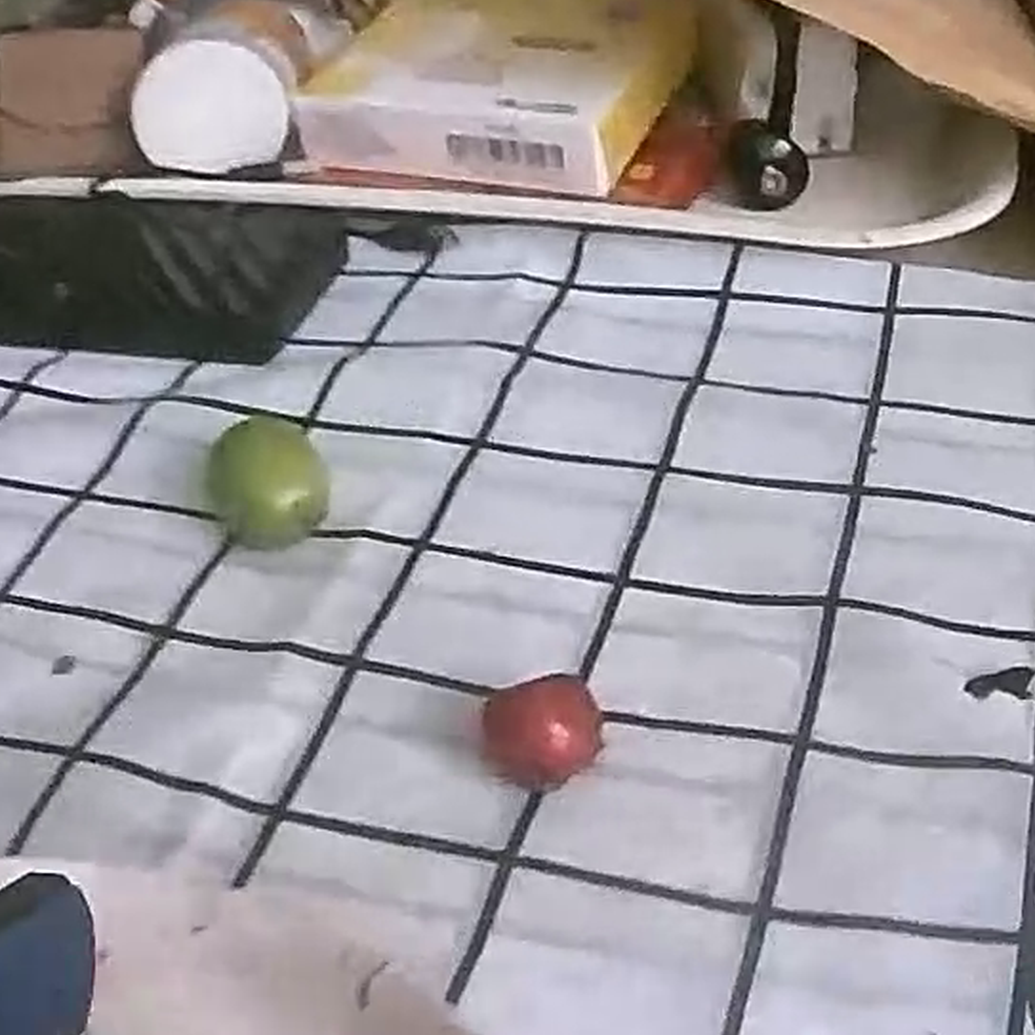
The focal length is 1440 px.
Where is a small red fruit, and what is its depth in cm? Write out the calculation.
Pixel: (546, 727)
Edge pixels: (485, 753), (600, 715)
Size in pixels = sqrt((600 - 485)^2 + (753 - 715)^2) = 121 px
Actual size ≈ 2.2 cm
Depth = focal length * actual size / size in pixels = 1440 * 2.2 / 121 = 26.2 cm
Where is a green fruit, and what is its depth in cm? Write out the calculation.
Pixel: (271, 477)
Edge pixels: (219, 519), (315, 447)
Size in pixels = sqrt((315 - 219)^2 + (519 - 447)^2) = 120 px
Actual size ≈ 2.7 cm
Depth = focal length * actual size / size in pixels = 1440 * 2.7 / 120 = 32.4 cm
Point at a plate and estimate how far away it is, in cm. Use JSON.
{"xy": [227, 1001], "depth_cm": 20.9}
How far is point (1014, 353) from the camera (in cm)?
36.3
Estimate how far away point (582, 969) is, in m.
0.235
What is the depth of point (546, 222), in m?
0.415
